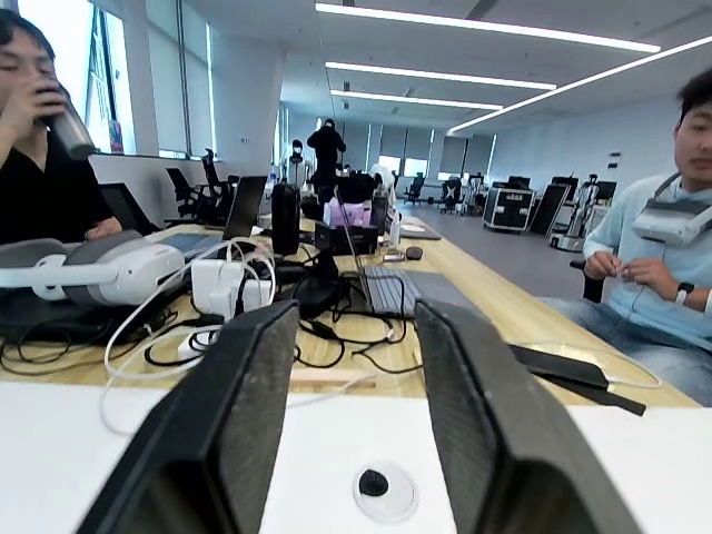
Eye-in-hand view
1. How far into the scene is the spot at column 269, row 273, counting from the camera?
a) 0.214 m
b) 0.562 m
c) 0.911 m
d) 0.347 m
b) 0.562 m
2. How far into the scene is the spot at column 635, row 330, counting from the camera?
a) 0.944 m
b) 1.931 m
a) 0.944 m
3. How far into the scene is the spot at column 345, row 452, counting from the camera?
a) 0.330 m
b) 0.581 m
a) 0.330 m
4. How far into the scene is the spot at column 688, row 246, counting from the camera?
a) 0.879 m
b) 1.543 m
a) 0.879 m
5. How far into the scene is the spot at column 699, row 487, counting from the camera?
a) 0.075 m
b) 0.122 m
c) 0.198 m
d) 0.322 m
d) 0.322 m
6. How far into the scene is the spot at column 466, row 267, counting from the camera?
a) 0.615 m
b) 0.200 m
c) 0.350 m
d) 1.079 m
d) 1.079 m
